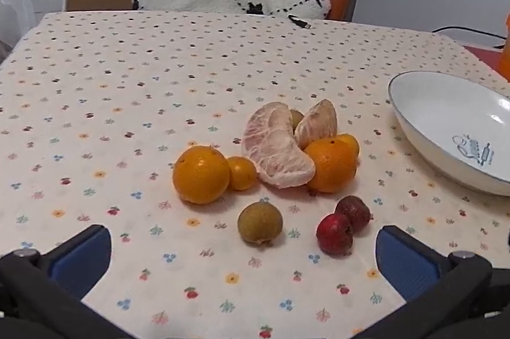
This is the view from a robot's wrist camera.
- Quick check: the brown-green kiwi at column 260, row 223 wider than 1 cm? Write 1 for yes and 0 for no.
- 1
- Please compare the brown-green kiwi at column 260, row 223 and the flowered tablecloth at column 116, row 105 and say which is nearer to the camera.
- Going with the brown-green kiwi.
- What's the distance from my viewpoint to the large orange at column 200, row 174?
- It's roughly 25.4 cm from the lens.
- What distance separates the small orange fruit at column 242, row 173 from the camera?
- I'd estimate 28.0 cm.
